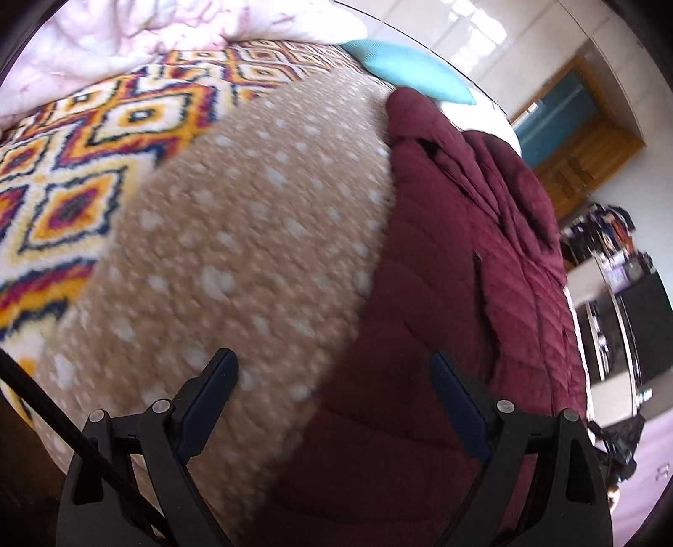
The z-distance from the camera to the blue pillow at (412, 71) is 57 cm.
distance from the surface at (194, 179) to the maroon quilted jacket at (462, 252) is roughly 23 cm
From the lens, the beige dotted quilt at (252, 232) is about 15 cm away.
